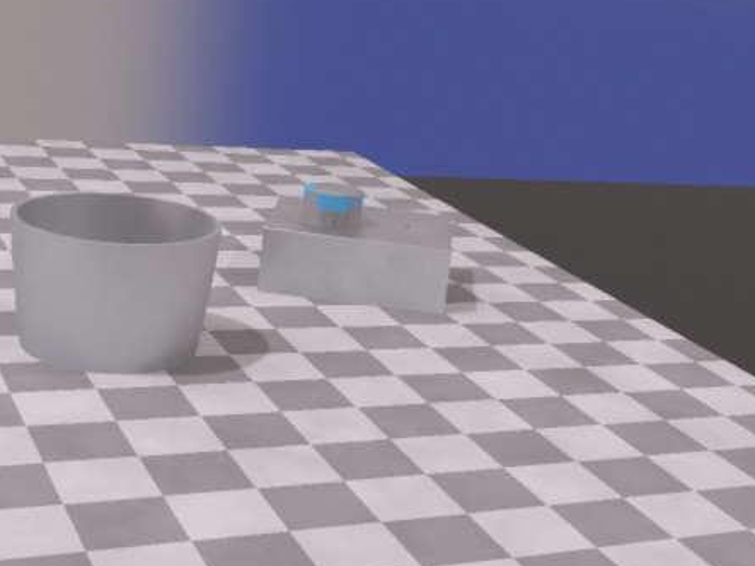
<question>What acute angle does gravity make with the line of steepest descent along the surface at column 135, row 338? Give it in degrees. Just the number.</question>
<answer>7</answer>
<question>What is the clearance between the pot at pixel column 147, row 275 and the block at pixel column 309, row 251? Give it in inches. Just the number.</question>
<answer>4.3</answer>
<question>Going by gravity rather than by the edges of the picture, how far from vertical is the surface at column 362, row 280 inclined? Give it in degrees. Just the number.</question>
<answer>0</answer>
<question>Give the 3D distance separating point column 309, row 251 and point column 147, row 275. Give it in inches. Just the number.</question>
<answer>8.8</answer>
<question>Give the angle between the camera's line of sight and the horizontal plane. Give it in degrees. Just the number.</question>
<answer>16</answer>
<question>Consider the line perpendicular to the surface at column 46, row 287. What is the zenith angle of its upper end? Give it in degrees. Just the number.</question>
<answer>84</answer>
